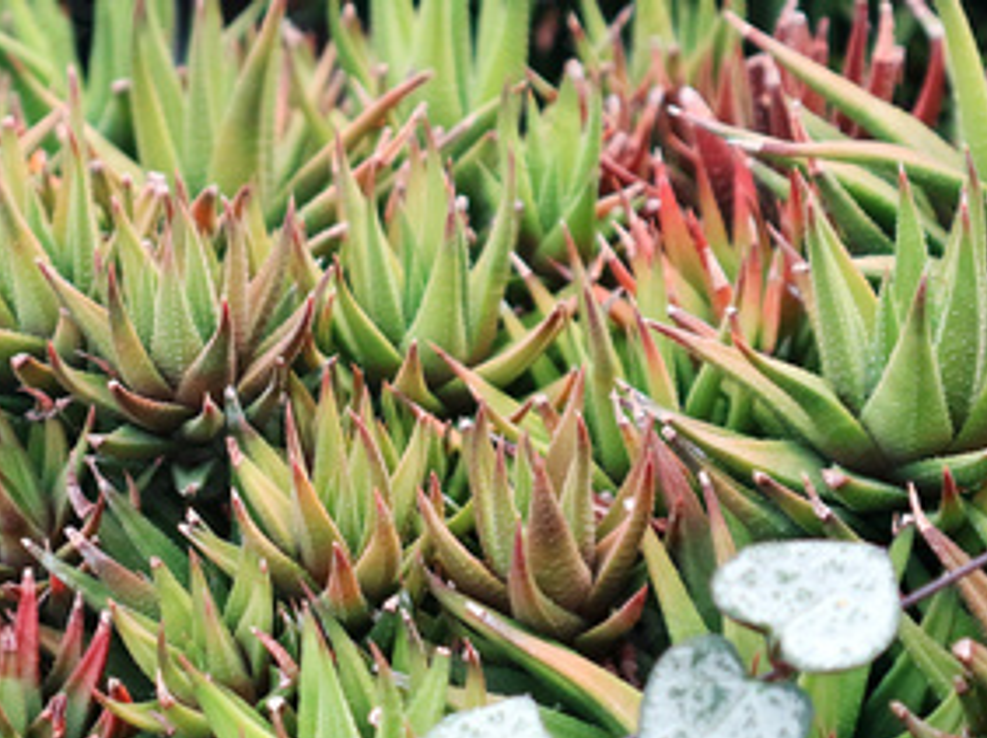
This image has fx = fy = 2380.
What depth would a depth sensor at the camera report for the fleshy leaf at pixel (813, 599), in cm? 24.8 cm
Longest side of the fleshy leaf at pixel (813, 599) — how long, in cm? 1.9 cm
